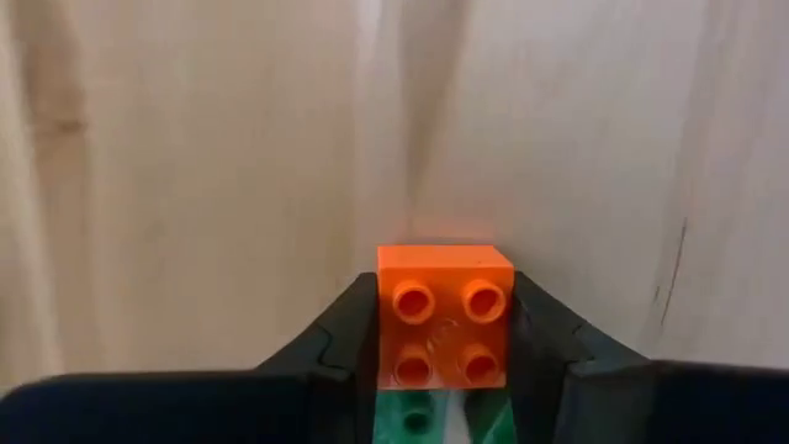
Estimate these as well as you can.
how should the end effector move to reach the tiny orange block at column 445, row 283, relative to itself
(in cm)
right by 0.2cm; up by 1.0cm; back by 1.2cm
